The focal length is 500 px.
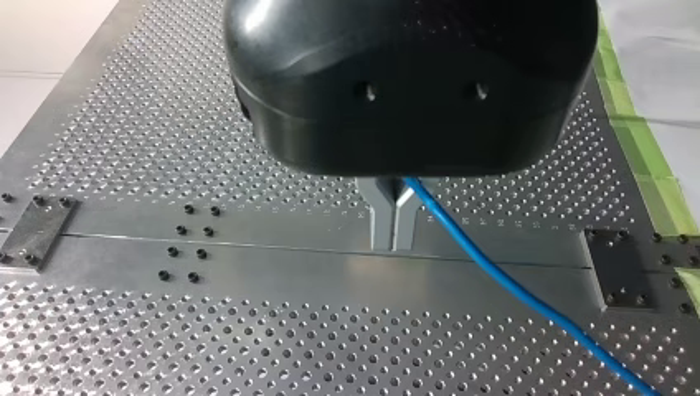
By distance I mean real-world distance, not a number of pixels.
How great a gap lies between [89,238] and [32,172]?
0.143 meters

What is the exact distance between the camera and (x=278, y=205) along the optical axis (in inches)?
22.97

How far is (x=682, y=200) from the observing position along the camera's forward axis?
1.976 ft

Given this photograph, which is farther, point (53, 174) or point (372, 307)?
point (53, 174)

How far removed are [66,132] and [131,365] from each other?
359 millimetres

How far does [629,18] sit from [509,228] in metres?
0.572

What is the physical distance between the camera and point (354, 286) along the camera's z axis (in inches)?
20.23

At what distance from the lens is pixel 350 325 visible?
19.08 inches

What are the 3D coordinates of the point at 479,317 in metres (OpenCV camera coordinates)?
(0.122, 0.102, 0.494)

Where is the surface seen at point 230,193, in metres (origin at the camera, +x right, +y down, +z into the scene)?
(-0.148, -0.023, 0.593)

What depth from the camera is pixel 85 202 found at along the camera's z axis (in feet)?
1.905

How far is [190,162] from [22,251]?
20.3 centimetres

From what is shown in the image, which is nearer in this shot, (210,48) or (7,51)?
(210,48)

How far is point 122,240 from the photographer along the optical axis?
0.546 meters

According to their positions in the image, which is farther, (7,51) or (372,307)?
(7,51)

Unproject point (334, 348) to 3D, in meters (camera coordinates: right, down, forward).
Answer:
(-0.020, 0.127, 0.469)

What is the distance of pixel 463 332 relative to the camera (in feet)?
1.586

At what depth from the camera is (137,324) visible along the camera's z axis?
1.577ft

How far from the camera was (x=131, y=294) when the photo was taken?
503mm

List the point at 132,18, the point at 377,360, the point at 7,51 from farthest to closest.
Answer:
the point at 7,51 → the point at 132,18 → the point at 377,360

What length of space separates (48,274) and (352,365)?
1.066ft

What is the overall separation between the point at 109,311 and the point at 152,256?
0.070 meters

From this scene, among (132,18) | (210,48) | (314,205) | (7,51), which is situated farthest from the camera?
(7,51)
